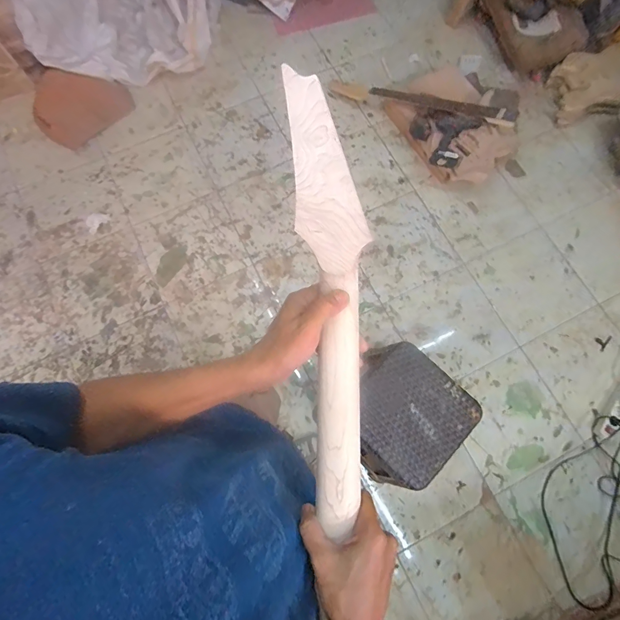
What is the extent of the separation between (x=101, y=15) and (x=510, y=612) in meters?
2.791

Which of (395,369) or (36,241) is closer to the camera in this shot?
(395,369)

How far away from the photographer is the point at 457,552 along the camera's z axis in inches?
47.20

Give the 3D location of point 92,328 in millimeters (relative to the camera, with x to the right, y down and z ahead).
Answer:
(-852, 74, 1413)

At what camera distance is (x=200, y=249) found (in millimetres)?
1504

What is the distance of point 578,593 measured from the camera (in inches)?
45.71

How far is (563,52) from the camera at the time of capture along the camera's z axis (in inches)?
62.66

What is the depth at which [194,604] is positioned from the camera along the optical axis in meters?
0.219

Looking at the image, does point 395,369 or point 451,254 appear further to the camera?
point 451,254

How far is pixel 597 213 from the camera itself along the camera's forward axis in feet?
4.913

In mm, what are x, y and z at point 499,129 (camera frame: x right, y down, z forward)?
(762, -726, 1448)

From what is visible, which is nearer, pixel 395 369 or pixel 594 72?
pixel 395 369

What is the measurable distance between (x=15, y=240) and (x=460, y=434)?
6.067 feet

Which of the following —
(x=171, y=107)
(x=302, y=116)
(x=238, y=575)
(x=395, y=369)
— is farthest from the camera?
(x=171, y=107)

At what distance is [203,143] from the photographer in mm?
1634

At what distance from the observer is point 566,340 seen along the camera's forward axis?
1.405 m

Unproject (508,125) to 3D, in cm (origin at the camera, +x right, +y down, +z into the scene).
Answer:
(78.8, -73.4, 143.3)

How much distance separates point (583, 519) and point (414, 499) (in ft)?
1.824

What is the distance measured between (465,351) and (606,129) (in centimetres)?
119.1

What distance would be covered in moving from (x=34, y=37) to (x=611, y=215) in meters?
2.431

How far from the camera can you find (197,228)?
4.966 feet

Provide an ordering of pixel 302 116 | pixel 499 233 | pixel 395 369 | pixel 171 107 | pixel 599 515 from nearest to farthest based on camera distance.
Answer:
pixel 302 116
pixel 395 369
pixel 599 515
pixel 499 233
pixel 171 107

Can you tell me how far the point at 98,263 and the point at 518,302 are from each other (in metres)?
1.710
